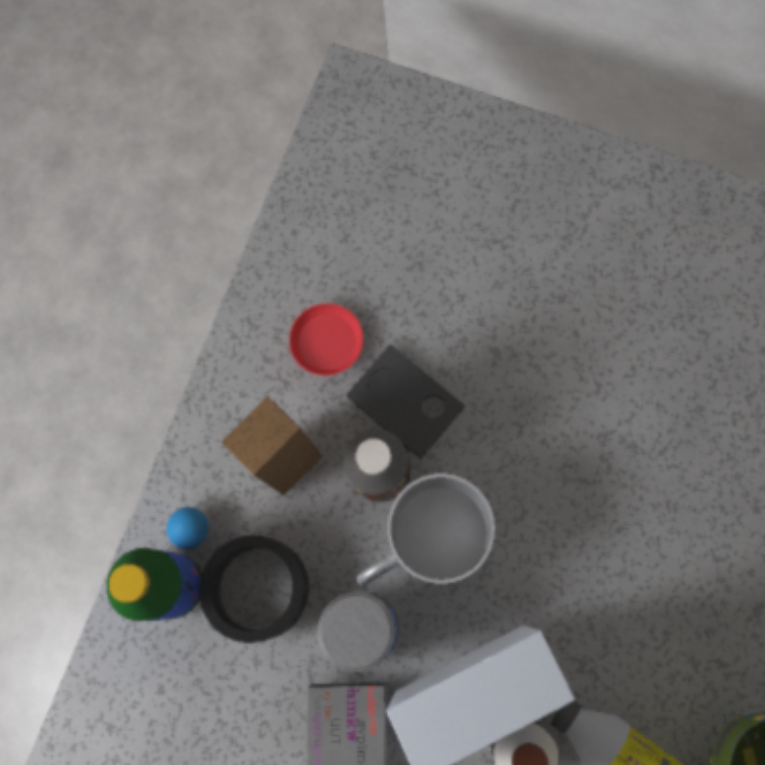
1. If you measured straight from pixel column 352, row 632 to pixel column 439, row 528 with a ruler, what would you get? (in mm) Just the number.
168
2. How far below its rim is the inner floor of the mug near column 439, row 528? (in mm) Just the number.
84
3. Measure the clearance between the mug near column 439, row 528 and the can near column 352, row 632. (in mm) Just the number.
6
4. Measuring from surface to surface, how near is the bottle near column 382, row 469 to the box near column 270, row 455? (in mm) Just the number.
30
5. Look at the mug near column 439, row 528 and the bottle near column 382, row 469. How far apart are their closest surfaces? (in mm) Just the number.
6
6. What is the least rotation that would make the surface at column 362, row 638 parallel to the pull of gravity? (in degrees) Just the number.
90
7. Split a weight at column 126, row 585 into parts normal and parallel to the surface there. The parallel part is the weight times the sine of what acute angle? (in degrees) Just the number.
0
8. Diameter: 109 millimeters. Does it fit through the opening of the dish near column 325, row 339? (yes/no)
No.
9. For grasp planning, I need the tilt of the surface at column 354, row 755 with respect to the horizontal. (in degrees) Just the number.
0
